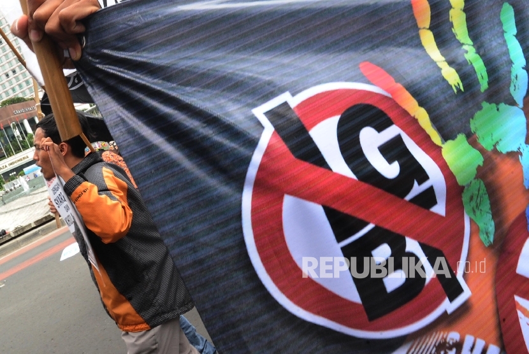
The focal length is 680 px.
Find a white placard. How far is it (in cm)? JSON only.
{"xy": [69, 213], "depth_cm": 251.8}
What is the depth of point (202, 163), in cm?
210.3
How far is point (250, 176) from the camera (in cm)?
208.7
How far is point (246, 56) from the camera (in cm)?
218.0
